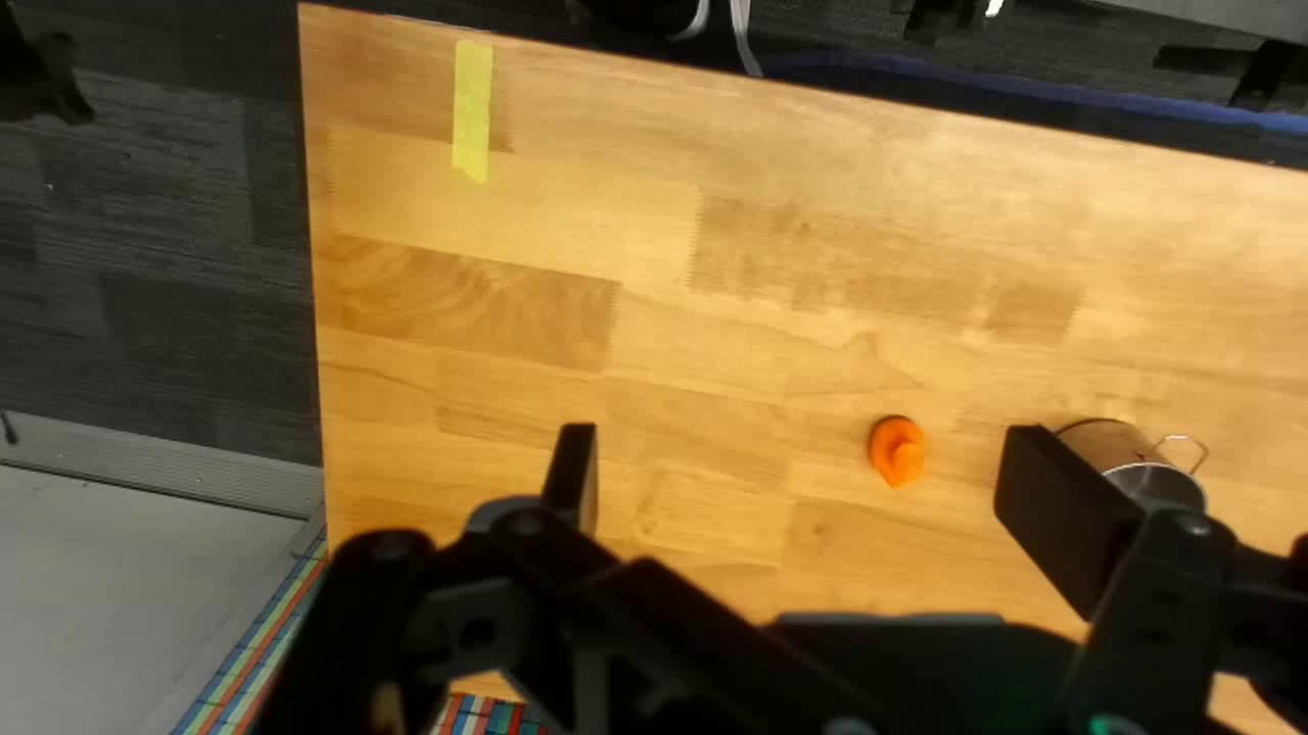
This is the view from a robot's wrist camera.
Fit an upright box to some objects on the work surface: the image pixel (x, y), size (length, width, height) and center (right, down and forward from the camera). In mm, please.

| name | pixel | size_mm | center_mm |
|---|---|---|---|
| orange rubber duck | [895, 444] | [45, 35, 27] | [180, 59, 557] |

